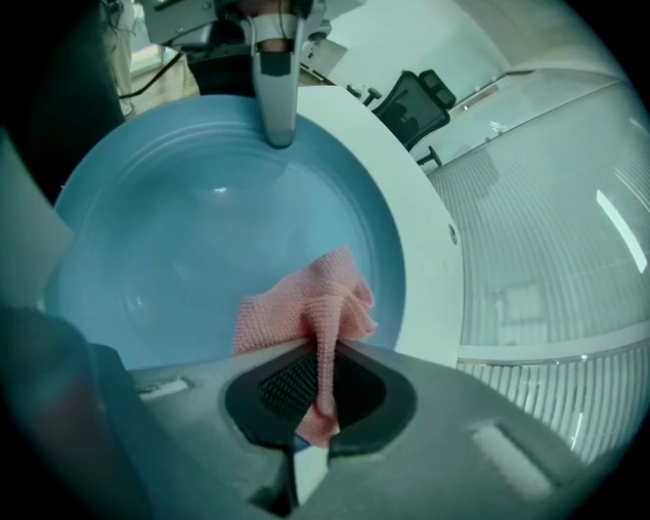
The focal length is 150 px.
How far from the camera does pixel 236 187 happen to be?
10.5 centimetres

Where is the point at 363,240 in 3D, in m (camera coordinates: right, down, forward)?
(0.038, -0.019, 0.146)

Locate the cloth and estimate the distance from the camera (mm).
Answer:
(304, 303), 107 mm

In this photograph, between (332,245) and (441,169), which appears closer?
(332,245)

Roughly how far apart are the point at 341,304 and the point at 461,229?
0.653 metres

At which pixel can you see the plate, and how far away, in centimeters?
[202, 233], 9.0 centimeters

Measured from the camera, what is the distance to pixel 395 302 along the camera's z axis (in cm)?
12.0

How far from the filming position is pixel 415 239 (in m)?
0.227

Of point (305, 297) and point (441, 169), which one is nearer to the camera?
point (305, 297)

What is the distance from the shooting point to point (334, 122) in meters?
0.190

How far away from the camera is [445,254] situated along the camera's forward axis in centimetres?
30.1

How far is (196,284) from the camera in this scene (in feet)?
0.272

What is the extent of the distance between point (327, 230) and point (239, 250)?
76mm

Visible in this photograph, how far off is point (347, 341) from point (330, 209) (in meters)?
0.113

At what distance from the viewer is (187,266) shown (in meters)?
0.082

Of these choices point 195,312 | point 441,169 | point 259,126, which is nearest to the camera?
point 195,312

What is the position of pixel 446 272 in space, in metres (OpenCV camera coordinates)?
(0.263, 0.029, 0.283)

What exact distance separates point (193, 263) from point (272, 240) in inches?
2.30

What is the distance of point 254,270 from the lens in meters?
0.105
